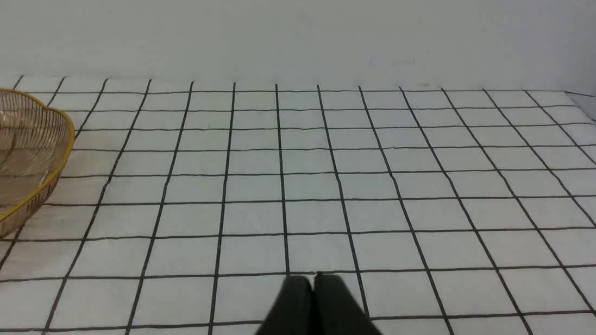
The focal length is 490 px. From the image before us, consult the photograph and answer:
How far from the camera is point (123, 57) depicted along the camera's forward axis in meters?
0.551

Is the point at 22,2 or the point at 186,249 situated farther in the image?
the point at 22,2

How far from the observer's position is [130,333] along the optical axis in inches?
11.12

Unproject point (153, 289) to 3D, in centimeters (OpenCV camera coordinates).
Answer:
(-9.1, 7.7, 31.0)

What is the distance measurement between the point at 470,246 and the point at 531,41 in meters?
0.300

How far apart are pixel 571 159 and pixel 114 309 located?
0.405m

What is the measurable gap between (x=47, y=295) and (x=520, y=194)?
0.358m

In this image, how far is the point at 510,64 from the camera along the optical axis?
21.99 inches

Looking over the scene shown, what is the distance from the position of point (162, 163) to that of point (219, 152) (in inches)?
1.98

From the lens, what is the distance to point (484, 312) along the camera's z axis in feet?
0.998

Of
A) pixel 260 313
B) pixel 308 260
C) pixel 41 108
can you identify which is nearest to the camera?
pixel 260 313

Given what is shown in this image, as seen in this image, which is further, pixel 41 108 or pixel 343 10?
pixel 343 10

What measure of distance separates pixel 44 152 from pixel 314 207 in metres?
0.231

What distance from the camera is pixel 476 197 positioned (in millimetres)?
402

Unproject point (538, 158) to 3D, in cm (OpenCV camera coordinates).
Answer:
(22.0, -0.8, 45.5)

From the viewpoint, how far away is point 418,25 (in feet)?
1.742

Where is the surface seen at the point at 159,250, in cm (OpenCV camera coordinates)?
(-9.6, 5.8, 33.9)

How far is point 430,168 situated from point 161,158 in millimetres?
236

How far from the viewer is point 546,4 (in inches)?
20.41

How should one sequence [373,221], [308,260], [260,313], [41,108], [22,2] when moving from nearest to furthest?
[260,313]
[308,260]
[373,221]
[41,108]
[22,2]

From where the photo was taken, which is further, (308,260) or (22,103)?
(22,103)

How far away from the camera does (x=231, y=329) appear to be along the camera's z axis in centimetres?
28.6

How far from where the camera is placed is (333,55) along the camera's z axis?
55.0 centimetres
